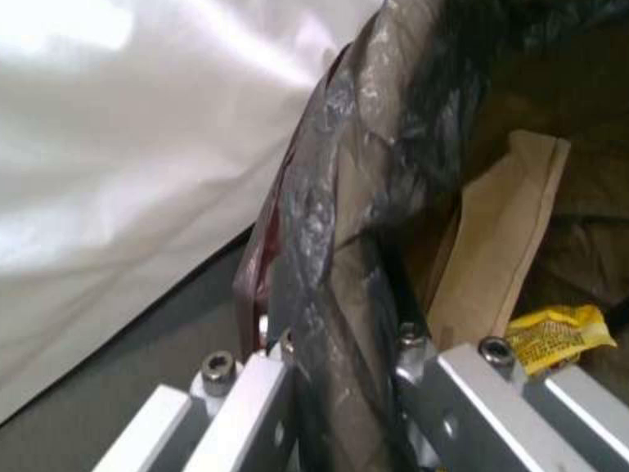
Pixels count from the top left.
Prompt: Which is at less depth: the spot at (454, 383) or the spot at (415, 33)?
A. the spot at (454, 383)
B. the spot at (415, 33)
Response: A

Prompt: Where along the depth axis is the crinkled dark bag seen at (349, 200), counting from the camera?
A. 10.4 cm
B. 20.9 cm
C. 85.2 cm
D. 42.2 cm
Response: A

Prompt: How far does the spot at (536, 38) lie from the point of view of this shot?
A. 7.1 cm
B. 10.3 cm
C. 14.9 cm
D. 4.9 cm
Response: C

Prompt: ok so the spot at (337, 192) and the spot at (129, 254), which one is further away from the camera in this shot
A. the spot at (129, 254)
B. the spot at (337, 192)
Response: A

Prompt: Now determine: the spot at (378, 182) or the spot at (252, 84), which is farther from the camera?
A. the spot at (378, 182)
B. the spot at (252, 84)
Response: B

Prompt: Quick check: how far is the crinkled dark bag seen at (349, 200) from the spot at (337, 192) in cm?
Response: 0.4 cm

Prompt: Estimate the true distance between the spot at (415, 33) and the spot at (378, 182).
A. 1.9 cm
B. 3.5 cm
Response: B

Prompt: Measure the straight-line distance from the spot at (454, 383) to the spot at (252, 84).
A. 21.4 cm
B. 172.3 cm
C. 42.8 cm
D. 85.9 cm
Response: A

